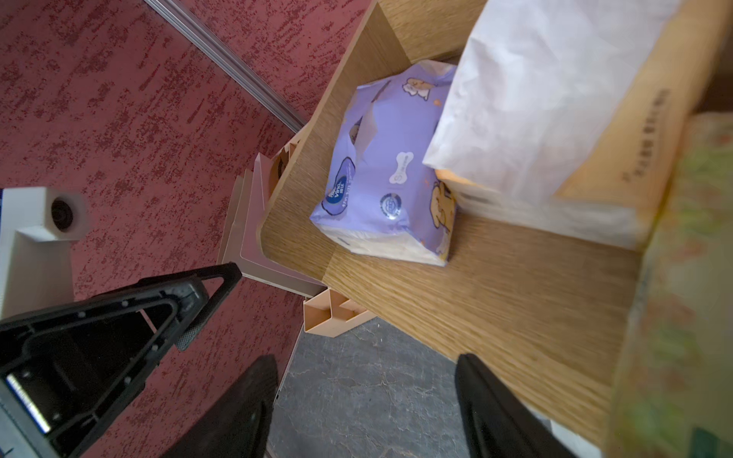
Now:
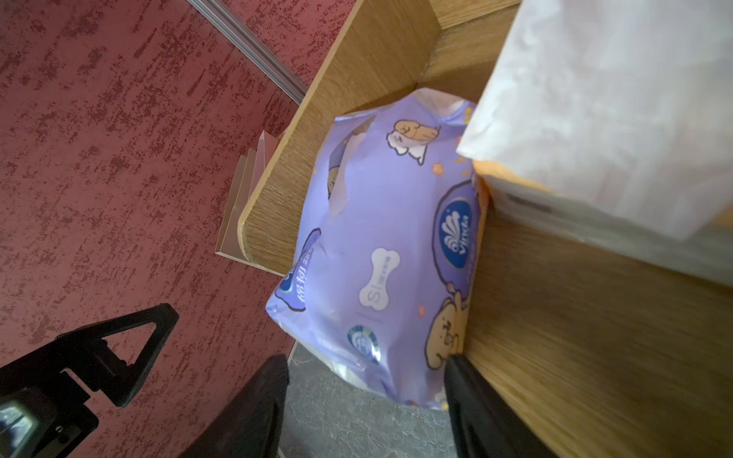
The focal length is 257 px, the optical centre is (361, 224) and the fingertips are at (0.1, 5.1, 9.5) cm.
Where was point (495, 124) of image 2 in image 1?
[443, 145]
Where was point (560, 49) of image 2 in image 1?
[479, 98]
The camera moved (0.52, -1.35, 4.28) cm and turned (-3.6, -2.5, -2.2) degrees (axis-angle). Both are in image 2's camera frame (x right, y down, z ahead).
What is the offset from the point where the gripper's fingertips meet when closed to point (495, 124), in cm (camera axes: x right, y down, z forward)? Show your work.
In image 1: (443, 145)
Lens distortion: small
With the camera's turn undone = (443, 145) rotated by (3.6, 2.5, 2.2) degrees = (461, 129)
Shift in x = 461 - 495 = -34 px
Pixels from centre = 461 - 361 = 100 px
Depth = (focal length * move right - pixels from centre * move ahead) / shift = (257 * 0.52 - 100 * 4.28) / (-34) = (133.64 - 428) / (-34) = -294.36 / (-34) = 8.7 cm
Right of the camera ≈ 4.5 cm
Down from the camera ≈ -3.1 cm
From the fingertips = (right, down, depth) - fingertips = (4.5, -3.1, 8.7) - (0.1, 5.1, 9.5) = (4.4, -8.2, -0.8) cm
Would closing now pinch that exact spot? no
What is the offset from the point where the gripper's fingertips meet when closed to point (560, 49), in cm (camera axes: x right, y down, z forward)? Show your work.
In image 1: (479, 98)
Lens distortion: small
With the camera's turn undone = (479, 98) rotated by (3.6, 2.5, 2.2) degrees = (503, 79)
Shift in x = 503 - 560 = -57 px
Pixels from centre = 503 - 361 = 142 px
Depth = (focal length * move right - pixels from centre * move ahead) / shift = (257 * 0.52 - 142 * 4.28) / (-57) = (133.64 - 607.76) / (-57) = -474.12 / (-57) = 8.3 cm
Right of the camera ≈ 6.4 cm
Down from the camera ≈ -5.3 cm
From the fingertips = (right, down, depth) - fingertips = (6.4, -5.3, 8.3) - (0.1, 5.1, 9.5) = (6.3, -10.4, -1.2) cm
Would closing now pinch that exact spot? no
